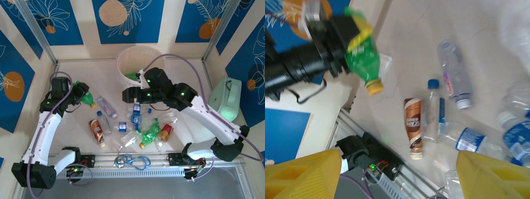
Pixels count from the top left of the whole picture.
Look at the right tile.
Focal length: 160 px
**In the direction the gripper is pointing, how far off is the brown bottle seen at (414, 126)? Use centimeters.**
27.7 cm

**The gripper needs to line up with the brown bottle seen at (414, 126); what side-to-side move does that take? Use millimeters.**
right 42 mm

